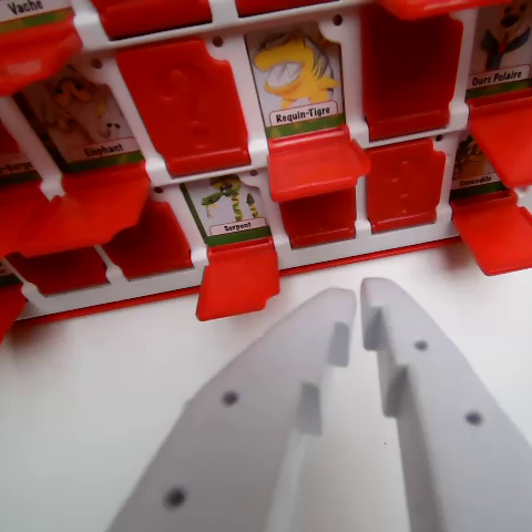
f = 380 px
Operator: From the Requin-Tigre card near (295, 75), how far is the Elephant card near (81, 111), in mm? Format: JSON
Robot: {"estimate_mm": 61}
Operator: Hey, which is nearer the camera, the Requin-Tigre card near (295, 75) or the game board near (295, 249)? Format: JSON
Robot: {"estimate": "Requin-Tigre card"}
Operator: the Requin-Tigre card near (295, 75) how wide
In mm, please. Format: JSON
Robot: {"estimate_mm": 25}
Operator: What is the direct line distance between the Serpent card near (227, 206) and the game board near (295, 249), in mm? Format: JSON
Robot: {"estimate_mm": 30}
